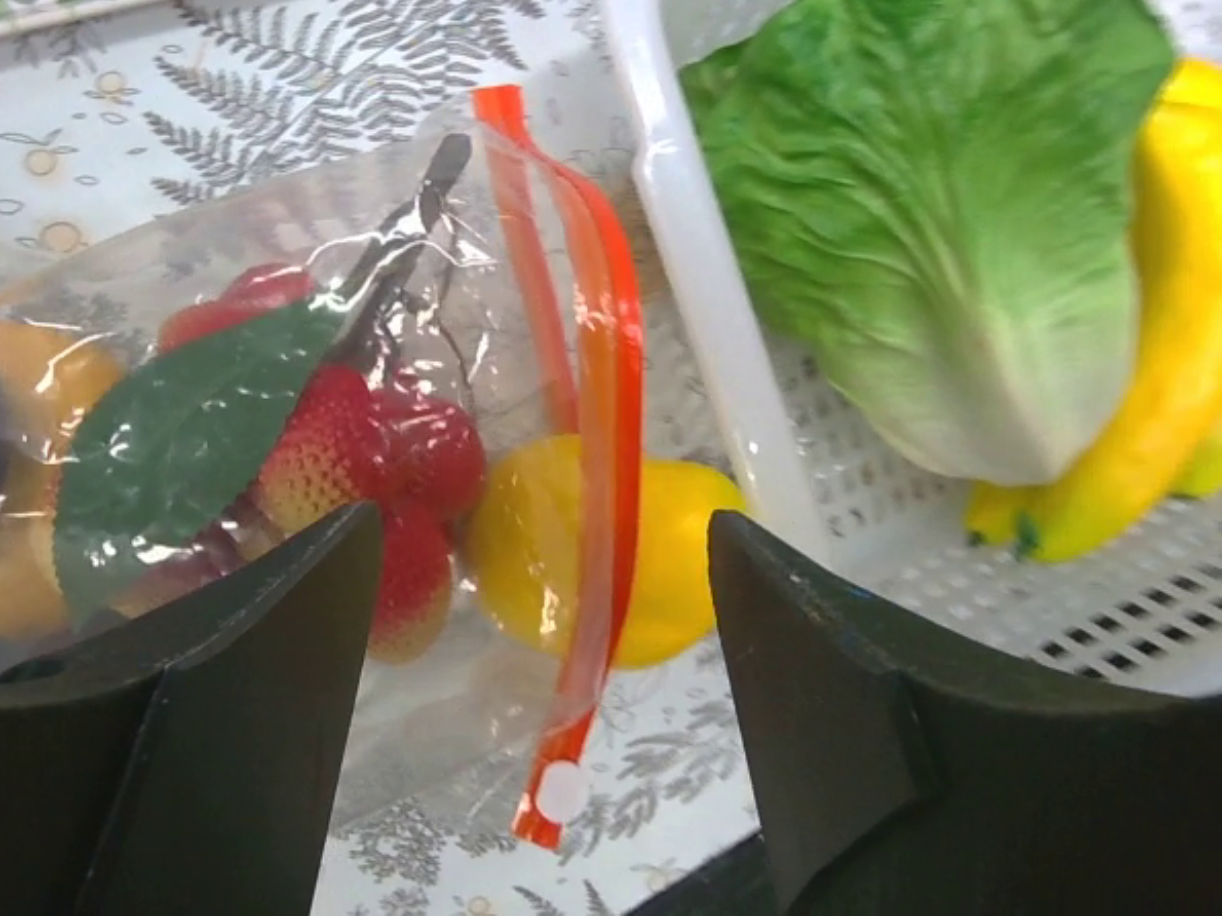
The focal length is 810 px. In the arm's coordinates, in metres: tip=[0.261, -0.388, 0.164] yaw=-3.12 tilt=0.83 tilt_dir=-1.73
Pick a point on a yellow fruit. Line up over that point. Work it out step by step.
Yellow fruit: pixel (668, 588)
Going straight down, the gripper lands at: (468, 453)
Error right in the picture ≈ 0.037 m
Error up in the picture ≈ -0.023 m
Picture right, in the arm's axes = (cos(yaw), sin(yaw)) = (cos(-3.12), sin(-3.12)) = (-1.000, -0.022)
Picture up, in the arm's axes = (-sin(yaw), cos(yaw)) = (0.022, -1.000)
Move = error right × picture right + error up × picture up = 0.037 × (-1.000, -0.022) + (-0.023) × (0.022, -1.000) = (-0.038, 0.022) m
New position = tip + move = (0.261, -0.388) + (-0.038, 0.022) = (0.223, -0.366) m
Distance to move = √((-0.038)² + 0.022²) = 0.044 m
Lined up before the move (within 0.02 m)? 0.044 ≥ 0.02, so no
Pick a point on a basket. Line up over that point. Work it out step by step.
Basket: pixel (1128, 617)
Going straight down, the gripper lands at: (468, 453)
Error right in the picture ≈ 0.208 m
Error up in the picture ≈ -0.050 m
Picture right, in the arm's axes = (cos(yaw), sin(yaw)) = (cos(-3.12), sin(-3.12)) = (-1.000, -0.022)
Picture up, in the arm's axes = (-sin(yaw), cos(yaw)) = (0.022, -1.000)
Move = error right × picture right + error up × picture up = 0.208 × (-1.000, -0.022) + (-0.050) × (0.022, -1.000) = (-0.209, 0.045) m
New position = tip + move = (0.261, -0.388) + (-0.209, 0.045) = (0.052, -0.343) m
Distance to move = √((-0.209)² + 0.045²) = 0.214 m
Lined up before the move (within 0.02 m)? 0.214 ≥ 0.02, so no
